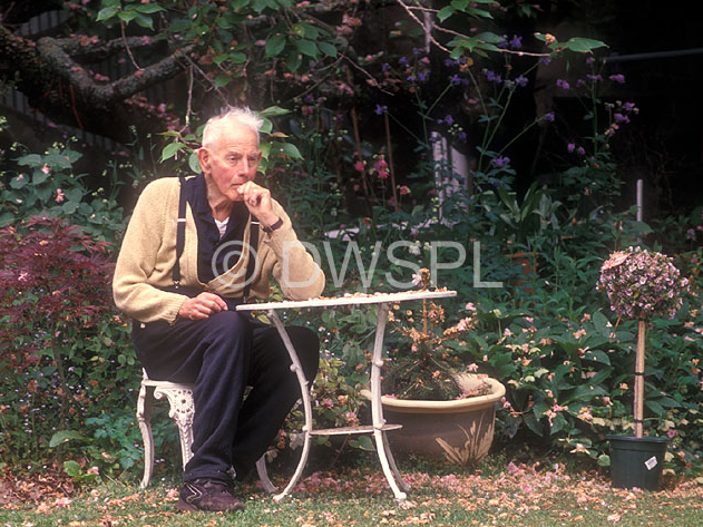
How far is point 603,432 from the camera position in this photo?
28.6 feet

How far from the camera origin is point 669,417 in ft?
28.7

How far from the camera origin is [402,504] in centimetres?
723

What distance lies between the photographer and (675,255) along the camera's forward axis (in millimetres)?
13317

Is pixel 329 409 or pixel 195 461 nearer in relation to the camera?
pixel 195 461

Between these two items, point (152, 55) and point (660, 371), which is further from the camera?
point (152, 55)

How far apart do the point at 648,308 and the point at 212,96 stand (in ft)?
14.1

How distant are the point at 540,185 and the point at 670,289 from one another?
7.64m

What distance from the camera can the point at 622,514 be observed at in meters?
7.28

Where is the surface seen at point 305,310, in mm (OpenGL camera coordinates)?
(-232, -238, -9500)

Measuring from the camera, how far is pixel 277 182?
11.1m

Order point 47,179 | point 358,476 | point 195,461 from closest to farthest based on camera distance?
1. point 195,461
2. point 358,476
3. point 47,179

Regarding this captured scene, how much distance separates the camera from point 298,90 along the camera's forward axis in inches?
483

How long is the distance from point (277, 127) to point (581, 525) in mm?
5524

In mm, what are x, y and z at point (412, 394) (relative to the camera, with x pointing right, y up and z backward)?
(283, -608, -8649)

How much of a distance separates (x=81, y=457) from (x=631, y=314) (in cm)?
254

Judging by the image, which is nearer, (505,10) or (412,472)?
(412,472)

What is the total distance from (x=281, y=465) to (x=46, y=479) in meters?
1.09

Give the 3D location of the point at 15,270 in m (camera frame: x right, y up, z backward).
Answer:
(-1.47, -0.03, -8.17)

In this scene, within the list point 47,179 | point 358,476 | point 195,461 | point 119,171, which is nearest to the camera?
point 195,461

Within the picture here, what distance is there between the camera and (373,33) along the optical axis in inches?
556

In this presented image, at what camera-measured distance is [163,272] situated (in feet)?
24.6

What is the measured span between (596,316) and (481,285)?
1.22 metres
